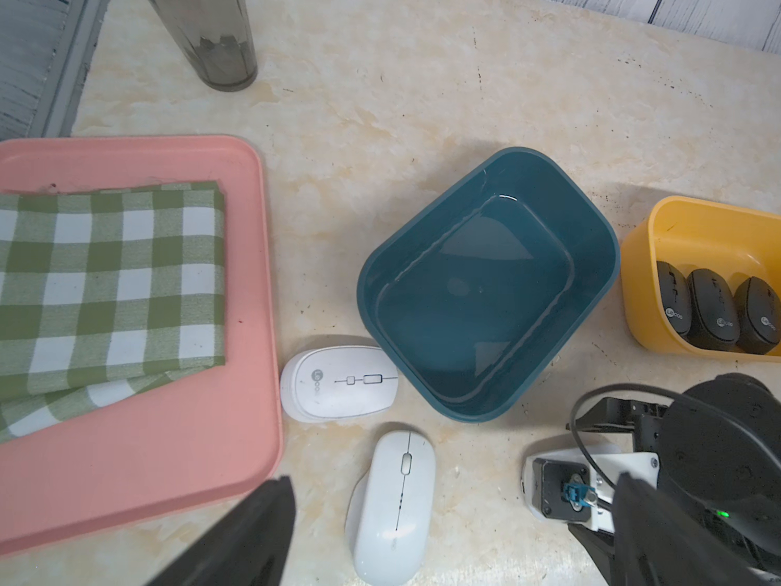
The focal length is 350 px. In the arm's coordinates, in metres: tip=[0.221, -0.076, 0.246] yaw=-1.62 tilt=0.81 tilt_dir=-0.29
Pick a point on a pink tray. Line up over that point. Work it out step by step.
Pink tray: pixel (109, 475)
Where the gripper would land: (379, 431)
Gap right in the picture ≈ -0.199 m
Gap up in the picture ≈ -0.025 m
Picture right, in the arm's axes = (cos(yaw), sin(yaw)) = (cos(-1.62), sin(-1.62)) = (-0.049, -0.999)
Picture up, in the arm's axes = (-sin(yaw), cos(yaw)) = (0.999, -0.049)
Move = gap right * picture right + gap up * picture up = -0.199 * (-0.049, -0.999) + (-0.025) * (0.999, -0.049) = (-0.015, 0.200) m
Goal = tip + move = (0.221, -0.076) + (-0.015, 0.200) = (0.206, 0.124) m
Distance to move = sqrt((-0.015)^2 + 0.200^2) = 0.201 m
Lined up before moving (within 0.02 m)? 0.201 >= 0.02, so no
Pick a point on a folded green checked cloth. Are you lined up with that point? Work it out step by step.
Folded green checked cloth: pixel (88, 289)
Where the gripper would land: (379, 431)
Gap right in the picture ≈ -0.230 m
Gap up in the picture ≈ 0.103 m
Picture right, in the arm's axes = (cos(yaw), sin(yaw)) = (cos(-1.62), sin(-1.62)) = (-0.049, -0.999)
Picture up, in the arm's axes = (-sin(yaw), cos(yaw)) = (0.999, -0.049)
Move = gap right * picture right + gap up * picture up = -0.230 * (-0.049, -0.999) + 0.103 * (0.999, -0.049) = (0.114, 0.225) m
Goal = tip + move = (0.221, -0.076) + (0.114, 0.225) = (0.335, 0.149) m
Distance to move = sqrt(0.114^2 + 0.225^2) = 0.252 m
Lined up (within 0.02 m)? 0.252 >= 0.02, so no
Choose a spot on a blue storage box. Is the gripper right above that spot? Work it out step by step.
Blue storage box: pixel (484, 284)
Where the gripper would land: (379, 431)
Gap right in the picture ≈ 0.104 m
Gap up in the picture ≈ 0.133 m
Picture right, in the arm's axes = (cos(yaw), sin(yaw)) = (cos(-1.62), sin(-1.62)) = (-0.049, -0.999)
Picture up, in the arm's axes = (-sin(yaw), cos(yaw)) = (0.999, -0.049)
Move = gap right * picture right + gap up * picture up = 0.104 * (-0.049, -0.999) + 0.133 * (0.999, -0.049) = (0.128, -0.110) m
Goal = tip + move = (0.221, -0.076) + (0.128, -0.110) = (0.349, -0.186) m
Distance to move = sqrt(0.128^2 + (-0.110)^2) = 0.169 m
Lined up (within 0.02 m)? 0.169 >= 0.02, so no
